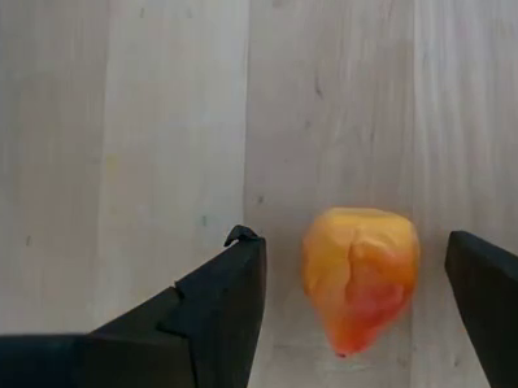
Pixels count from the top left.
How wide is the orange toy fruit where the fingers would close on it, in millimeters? 23 mm
